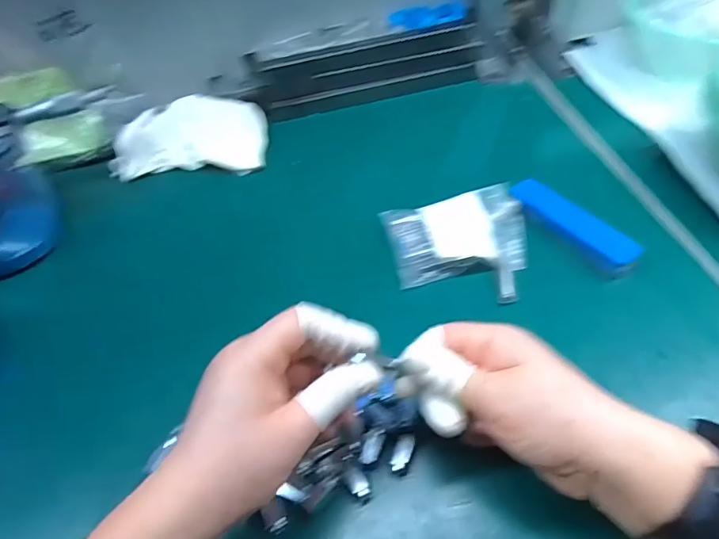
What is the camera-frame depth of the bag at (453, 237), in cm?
38.5
